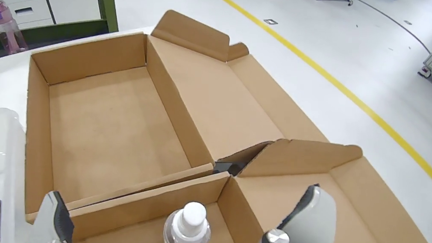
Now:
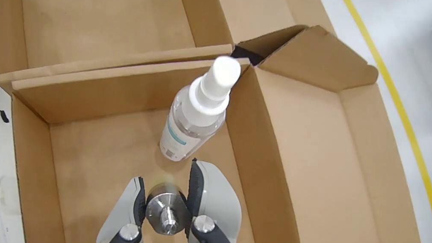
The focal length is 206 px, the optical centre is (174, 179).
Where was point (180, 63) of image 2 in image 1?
[170, 186]
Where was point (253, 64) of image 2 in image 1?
[233, 175]
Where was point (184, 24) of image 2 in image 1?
[177, 143]
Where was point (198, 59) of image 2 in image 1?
[185, 180]
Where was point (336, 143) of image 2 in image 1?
[338, 224]
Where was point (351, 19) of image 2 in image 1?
[333, 88]
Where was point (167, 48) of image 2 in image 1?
[165, 164]
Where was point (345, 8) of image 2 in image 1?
[326, 80]
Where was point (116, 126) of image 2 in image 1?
[124, 239]
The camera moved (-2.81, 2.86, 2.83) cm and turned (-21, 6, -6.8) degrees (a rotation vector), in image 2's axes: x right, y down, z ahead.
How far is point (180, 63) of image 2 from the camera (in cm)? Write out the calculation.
Same point in image 1: (170, 186)
Lens distortion: small
Without the rotation = (170, 186) rotated by (21, -6, 6.8) degrees = (151, 106)
Shift in y = 106 - 63 = 43 px
Pixels from centre = 106 - 179 = -73 px
Depth = (focal length * move down - pixels from centre * move ahead) / shift = (206 * 2.86 - (-73) * 2.83) / 43 = (589.16 - (-206.59)) / 43 = 795.75 / 43 = 18.5 cm
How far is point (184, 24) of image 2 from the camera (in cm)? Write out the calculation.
Same point in image 1: (177, 143)
Lens distortion: too large to triangulate
Estimated depth ≈ 25.8 cm
